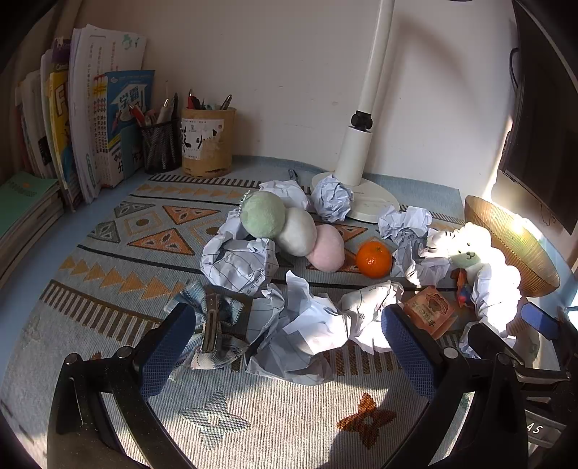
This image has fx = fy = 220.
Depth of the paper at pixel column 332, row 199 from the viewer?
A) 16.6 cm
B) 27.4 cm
B)
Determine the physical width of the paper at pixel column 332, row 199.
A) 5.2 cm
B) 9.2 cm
A)
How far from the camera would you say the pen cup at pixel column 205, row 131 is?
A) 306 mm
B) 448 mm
A)
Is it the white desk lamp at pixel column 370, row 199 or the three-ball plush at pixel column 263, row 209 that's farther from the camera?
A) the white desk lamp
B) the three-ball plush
A)
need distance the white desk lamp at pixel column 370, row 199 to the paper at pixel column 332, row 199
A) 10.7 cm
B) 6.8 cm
A)
